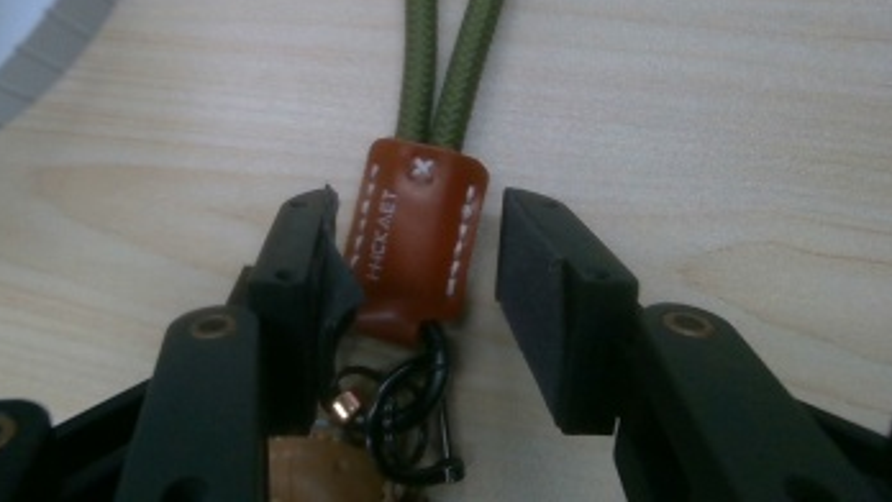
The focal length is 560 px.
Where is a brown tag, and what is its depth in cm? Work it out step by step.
Location: (424, 183)
Edge pixels: (352, 231), (470, 255)
Apparent size = √((470 − 352)² + (255 − 231)²) = 120 px
Physical size ≈ 2.3 cm
Depth = focal length × physical size / apparent size = 560 × 2.3 / 120 = 10.7 cm
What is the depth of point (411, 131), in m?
0.12
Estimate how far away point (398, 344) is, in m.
0.10
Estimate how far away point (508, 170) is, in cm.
12.0
